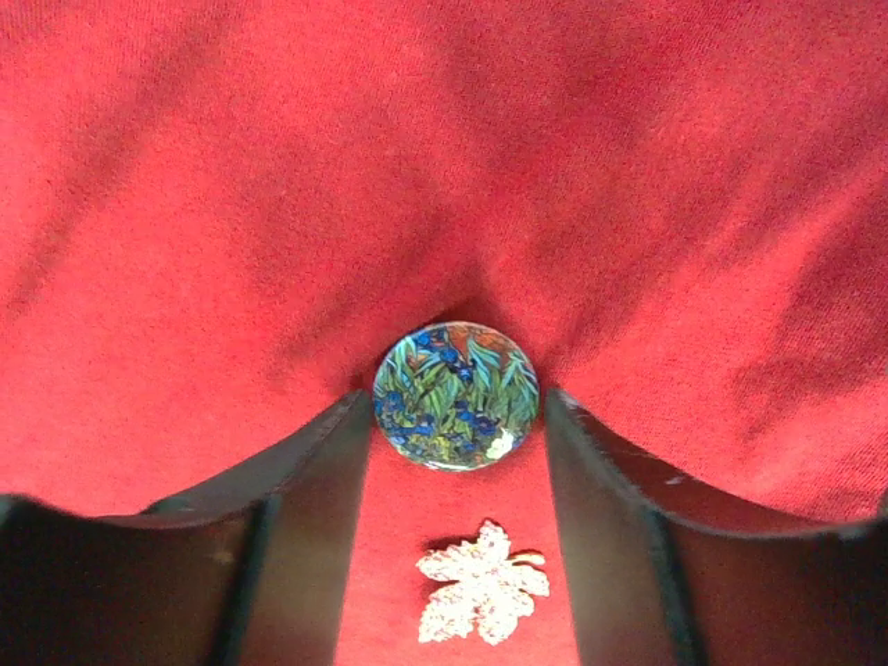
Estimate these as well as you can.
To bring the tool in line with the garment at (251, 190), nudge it left.
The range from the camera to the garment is 131 millimeters.
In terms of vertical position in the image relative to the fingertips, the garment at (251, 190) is further up.
